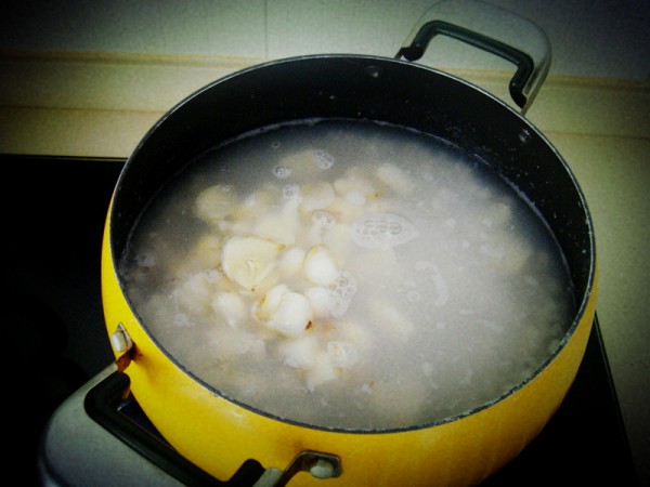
### I need the actual distance from the pot interior seen at (364, 102) to the spot at pixel (77, 313), not the on-screen one.
[a] 0.192m
[b] 0.061m
[c] 0.339m
[d] 0.109m
a

### Camera-wise, the spot at pixel (458, 342) or the spot at pixel (371, 150), which is closer?
[a] the spot at pixel (371, 150)
[b] the spot at pixel (458, 342)
b

### Let me check the distance from the spot at pixel (458, 342) to the spot at pixel (371, 150).
[a] 0.197m
[b] 0.129m
b

### Checking: how far is the pot interior from my camera right now?
[a] 0.488m
[b] 0.740m
a

### distance from camera to the spot at pixel (77, 313)?
[a] 0.482m
[b] 1.916m
[c] 0.961m
[d] 0.242m
a

### Estimate depth: the spot at pixel (397, 193).
[a] 0.101m
[b] 0.283m
[c] 0.169m
[d] 0.474m
d

